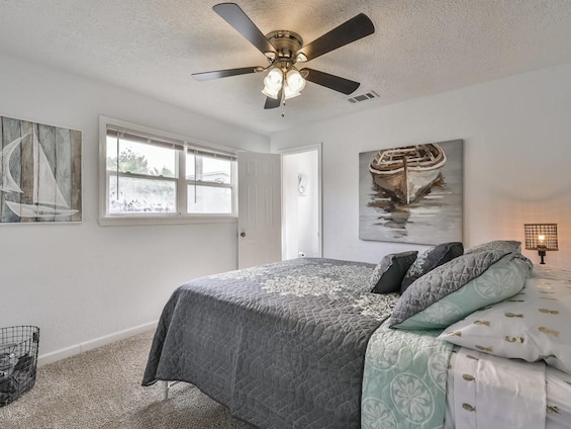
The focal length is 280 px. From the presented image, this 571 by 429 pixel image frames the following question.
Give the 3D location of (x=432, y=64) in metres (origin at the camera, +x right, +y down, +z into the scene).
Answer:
(1.24, -1.27, 2.42)

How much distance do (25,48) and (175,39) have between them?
1180 mm

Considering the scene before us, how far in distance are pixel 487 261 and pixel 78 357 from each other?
3.11 m

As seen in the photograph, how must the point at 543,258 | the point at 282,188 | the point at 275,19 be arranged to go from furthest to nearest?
the point at 282,188
the point at 543,258
the point at 275,19

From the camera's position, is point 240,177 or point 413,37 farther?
point 240,177

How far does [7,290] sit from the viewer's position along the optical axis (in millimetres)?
2218

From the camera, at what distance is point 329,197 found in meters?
3.90

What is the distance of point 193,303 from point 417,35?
237cm

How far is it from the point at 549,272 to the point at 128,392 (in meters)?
2.70

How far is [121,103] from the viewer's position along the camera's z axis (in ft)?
9.45

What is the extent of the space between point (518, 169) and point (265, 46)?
251 centimetres

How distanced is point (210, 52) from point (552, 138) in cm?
296

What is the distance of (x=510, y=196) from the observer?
2.66 metres

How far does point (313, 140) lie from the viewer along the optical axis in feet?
13.3

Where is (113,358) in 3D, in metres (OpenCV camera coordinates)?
(-1.48, 1.24, 2.45)

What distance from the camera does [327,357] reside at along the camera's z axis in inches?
46.6

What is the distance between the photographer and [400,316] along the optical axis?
115 centimetres

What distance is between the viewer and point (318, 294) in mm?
1671

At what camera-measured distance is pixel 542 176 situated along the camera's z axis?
2533 millimetres

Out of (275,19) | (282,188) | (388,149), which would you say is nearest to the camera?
(275,19)

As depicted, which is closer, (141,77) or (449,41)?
(449,41)

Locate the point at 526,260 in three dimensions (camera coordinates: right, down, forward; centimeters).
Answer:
(112, 21, 134)

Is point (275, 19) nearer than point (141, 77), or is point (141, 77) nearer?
point (275, 19)
